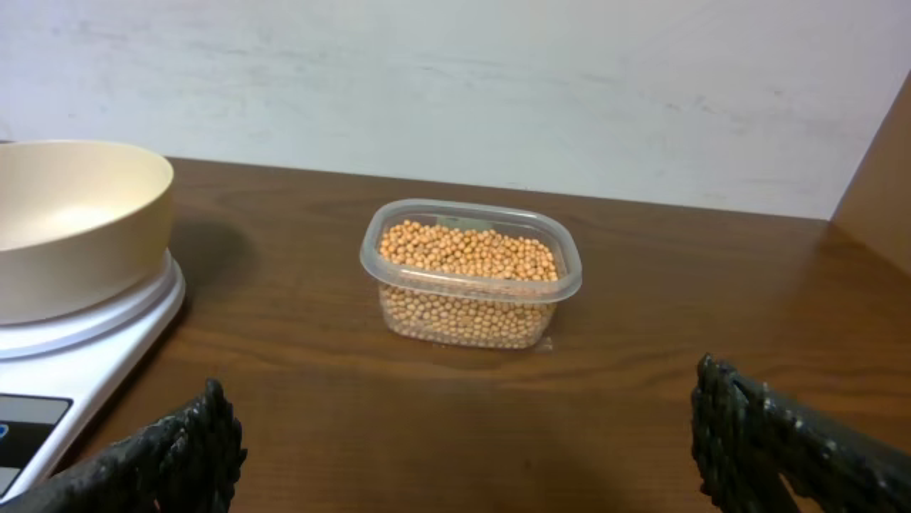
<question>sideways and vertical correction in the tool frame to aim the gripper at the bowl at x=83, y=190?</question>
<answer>Left: 28.9 centimeters; down: 3.1 centimeters</answer>
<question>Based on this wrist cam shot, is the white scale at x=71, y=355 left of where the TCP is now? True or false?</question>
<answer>True</answer>
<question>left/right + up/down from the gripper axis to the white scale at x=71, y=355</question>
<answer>Left: 22.9 centimeters; down: 9.9 centimeters</answer>
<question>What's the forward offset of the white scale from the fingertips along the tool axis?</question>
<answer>15.2 centimeters</answer>
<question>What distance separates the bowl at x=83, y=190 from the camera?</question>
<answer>35.7 centimeters</answer>
